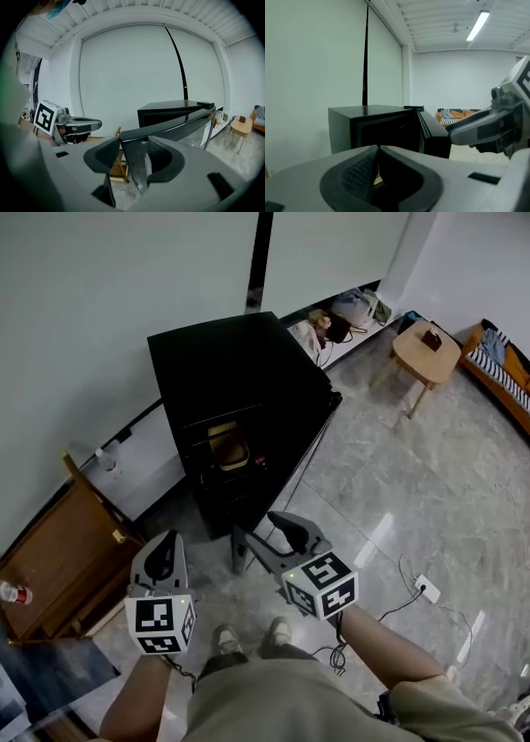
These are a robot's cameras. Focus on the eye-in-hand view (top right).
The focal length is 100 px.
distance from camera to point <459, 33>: 2472 mm.
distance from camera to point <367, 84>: 1225 mm.
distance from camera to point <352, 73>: 990 mm.
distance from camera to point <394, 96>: 2266 mm.
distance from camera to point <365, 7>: 1040 mm.
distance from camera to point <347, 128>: 294 mm.
